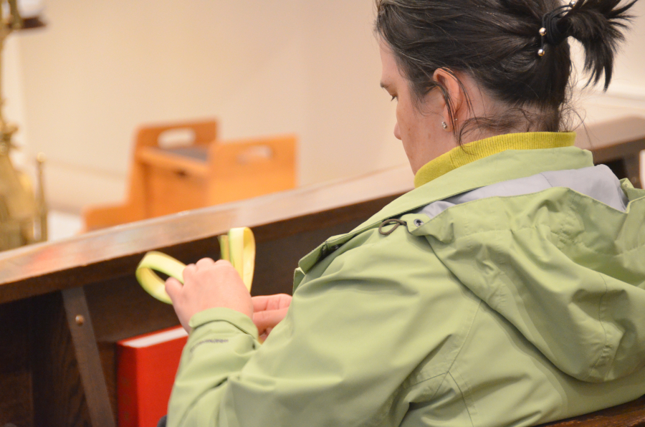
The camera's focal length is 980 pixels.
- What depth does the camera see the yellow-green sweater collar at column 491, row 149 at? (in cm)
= 99.6
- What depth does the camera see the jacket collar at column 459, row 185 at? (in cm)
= 94.9
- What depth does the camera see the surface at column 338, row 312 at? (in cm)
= 89.8
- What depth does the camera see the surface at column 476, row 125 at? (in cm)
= 100.4
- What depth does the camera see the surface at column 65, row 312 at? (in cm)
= 114.8
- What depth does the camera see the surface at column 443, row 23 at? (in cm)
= 98.4
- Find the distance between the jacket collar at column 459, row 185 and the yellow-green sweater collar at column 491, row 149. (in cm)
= 7.3
